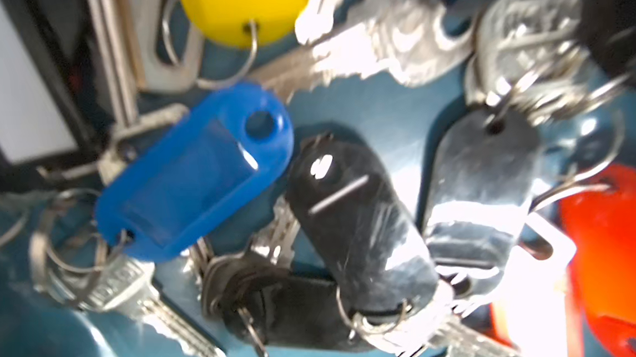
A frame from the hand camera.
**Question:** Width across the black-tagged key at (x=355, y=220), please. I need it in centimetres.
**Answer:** 2.2

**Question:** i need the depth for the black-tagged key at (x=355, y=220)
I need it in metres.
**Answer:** 0.084

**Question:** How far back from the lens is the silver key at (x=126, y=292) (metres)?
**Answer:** 0.093

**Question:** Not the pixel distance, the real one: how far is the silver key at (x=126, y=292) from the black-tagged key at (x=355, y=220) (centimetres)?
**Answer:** 5.8

